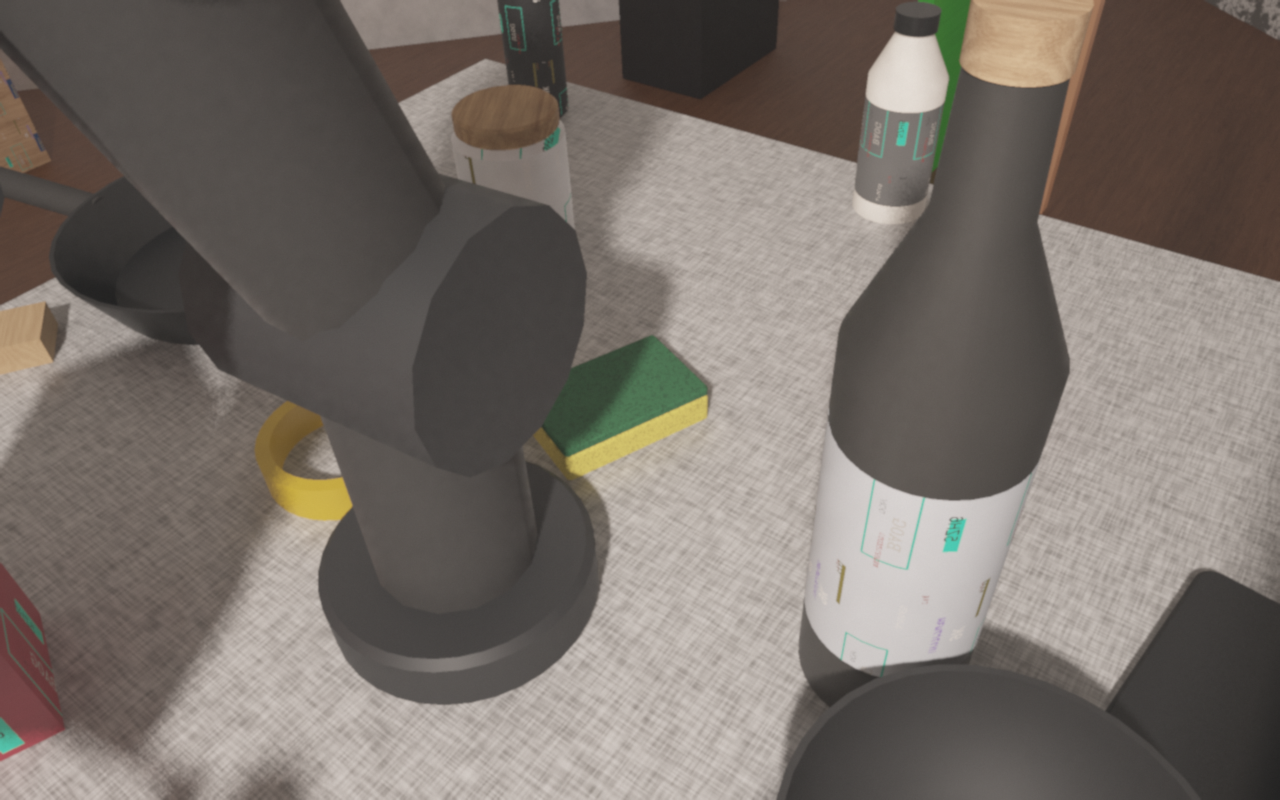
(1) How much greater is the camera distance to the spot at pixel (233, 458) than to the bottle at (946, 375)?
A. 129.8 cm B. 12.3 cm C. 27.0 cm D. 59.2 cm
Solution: C
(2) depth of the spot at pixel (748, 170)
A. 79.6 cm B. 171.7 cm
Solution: A
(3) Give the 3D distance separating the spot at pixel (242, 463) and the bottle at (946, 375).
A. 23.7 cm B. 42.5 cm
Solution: B
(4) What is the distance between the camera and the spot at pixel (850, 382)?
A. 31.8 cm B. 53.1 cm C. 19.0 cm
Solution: A
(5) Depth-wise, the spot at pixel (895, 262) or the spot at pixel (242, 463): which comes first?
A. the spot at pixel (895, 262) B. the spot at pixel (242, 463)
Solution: A
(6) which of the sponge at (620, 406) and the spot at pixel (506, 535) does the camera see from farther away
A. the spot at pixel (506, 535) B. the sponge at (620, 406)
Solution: B
